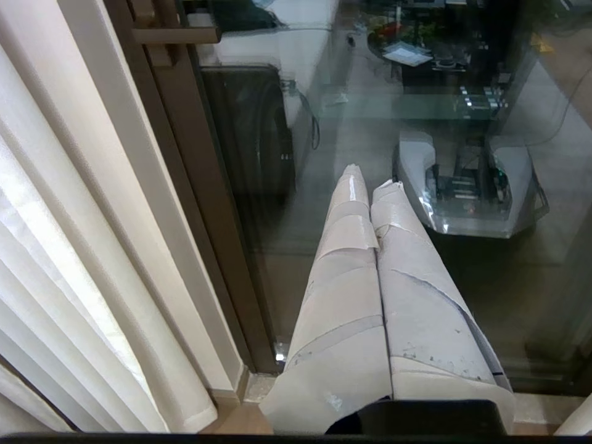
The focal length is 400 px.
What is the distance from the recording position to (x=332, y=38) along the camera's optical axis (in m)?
0.598

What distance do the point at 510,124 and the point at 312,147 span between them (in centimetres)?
33.7

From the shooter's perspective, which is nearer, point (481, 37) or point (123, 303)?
point (481, 37)

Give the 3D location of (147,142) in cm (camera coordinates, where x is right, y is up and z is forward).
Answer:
(-25.1, 13.5, 71.5)

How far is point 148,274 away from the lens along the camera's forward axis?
2.779 feet

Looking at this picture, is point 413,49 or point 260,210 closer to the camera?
point 413,49

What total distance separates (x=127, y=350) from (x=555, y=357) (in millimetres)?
1084

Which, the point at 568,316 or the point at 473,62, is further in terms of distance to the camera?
the point at 568,316

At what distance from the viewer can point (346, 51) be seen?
60.7cm

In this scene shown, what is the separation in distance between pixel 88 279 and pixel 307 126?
434 mm

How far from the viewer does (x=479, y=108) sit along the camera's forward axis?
0.629 m

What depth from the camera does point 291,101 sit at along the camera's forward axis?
0.675 metres

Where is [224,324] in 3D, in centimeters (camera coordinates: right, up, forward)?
(-19.1, -27.9, 112.0)

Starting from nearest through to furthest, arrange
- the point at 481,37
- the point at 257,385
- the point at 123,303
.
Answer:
the point at 481,37 < the point at 123,303 < the point at 257,385

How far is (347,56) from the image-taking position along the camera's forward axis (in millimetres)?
613

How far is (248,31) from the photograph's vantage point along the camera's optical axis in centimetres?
60.8

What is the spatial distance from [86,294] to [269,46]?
49.1 centimetres

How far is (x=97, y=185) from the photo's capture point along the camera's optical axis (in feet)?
2.271

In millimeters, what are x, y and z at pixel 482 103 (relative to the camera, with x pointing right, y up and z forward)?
(300, 190, 623)

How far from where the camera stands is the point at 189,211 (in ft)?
2.769

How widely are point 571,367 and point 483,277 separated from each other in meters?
0.502

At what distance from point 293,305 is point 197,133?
0.533m

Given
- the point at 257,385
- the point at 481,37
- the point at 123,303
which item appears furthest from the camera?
the point at 257,385
